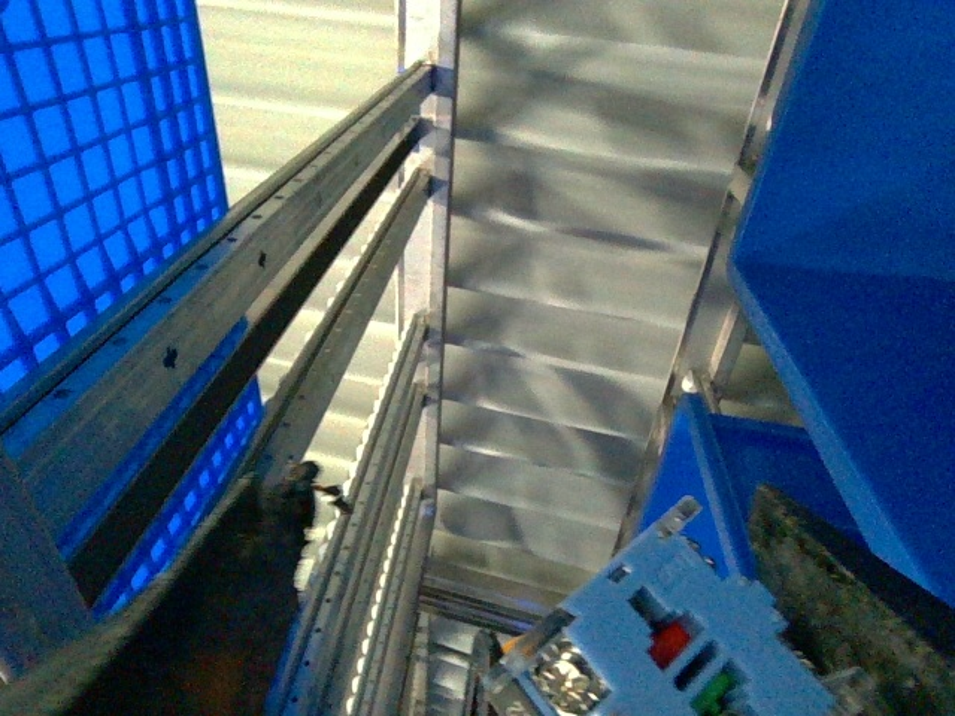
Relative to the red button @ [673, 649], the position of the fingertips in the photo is higher.
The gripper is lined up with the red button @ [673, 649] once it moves 0.7 inches to the right and 0.1 inches down.
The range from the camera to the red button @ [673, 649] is 3.1 inches.
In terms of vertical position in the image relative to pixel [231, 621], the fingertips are further up.
